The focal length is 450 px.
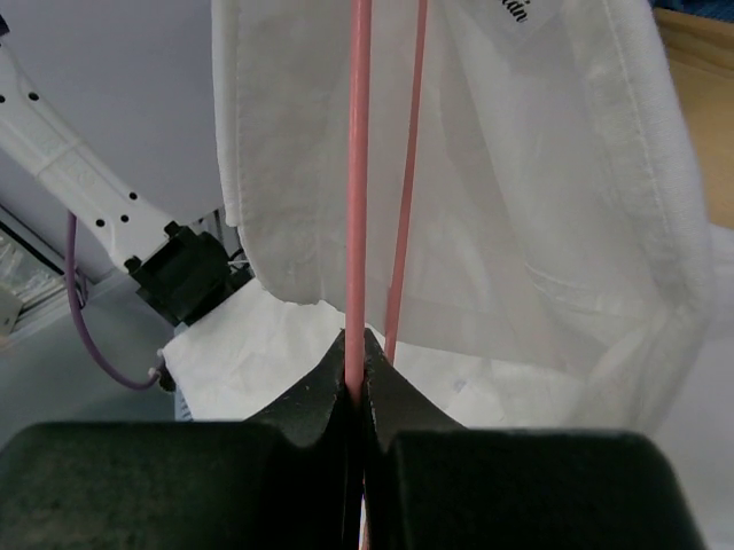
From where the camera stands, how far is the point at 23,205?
25.45 inches

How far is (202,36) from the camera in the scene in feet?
1.988

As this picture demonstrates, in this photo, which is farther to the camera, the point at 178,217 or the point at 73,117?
the point at 178,217

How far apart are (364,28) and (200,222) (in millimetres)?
746

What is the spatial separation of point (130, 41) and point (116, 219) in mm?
333

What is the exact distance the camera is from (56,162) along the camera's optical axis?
366mm

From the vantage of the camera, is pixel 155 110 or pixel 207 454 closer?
pixel 207 454

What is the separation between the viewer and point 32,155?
1.175 feet

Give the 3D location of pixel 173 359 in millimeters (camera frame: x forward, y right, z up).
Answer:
(472, -204, -85)

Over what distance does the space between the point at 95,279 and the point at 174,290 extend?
1.396 ft

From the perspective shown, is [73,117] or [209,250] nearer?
[209,250]

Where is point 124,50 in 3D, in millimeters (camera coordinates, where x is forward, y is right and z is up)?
(585, -319, 300)

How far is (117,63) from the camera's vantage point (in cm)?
59.1

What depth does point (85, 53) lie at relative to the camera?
572 millimetres

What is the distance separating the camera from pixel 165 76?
619 mm

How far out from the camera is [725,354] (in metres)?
0.308

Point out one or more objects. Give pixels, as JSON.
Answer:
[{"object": "pink wire hanger", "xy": [358, 172]}]

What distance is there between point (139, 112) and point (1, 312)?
43.8 cm
